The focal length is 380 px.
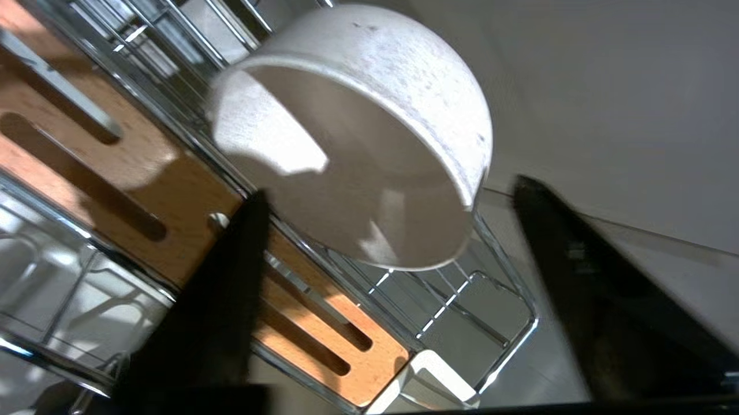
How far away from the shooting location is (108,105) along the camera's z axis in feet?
0.425

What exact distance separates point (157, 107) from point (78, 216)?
0.050m

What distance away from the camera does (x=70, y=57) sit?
0.122m

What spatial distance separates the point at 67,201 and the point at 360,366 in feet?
0.500

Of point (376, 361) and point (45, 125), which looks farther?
point (376, 361)

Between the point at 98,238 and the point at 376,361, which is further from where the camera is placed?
the point at 376,361

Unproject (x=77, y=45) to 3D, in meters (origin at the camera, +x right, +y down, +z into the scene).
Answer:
(-0.095, -0.054, 0.122)

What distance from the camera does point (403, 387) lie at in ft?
0.710

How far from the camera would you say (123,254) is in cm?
14.7

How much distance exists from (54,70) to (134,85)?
23 millimetres

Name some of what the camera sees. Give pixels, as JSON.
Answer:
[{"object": "slotted wooden strip", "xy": [173, 202]}]

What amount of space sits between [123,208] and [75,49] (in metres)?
0.056

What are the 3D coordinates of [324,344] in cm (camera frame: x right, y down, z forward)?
(-2.3, 6.9, 19.4)

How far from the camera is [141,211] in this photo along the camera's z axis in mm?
144

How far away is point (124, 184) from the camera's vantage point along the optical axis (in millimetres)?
140

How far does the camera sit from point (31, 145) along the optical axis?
127mm

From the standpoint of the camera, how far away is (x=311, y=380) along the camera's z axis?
0.199m
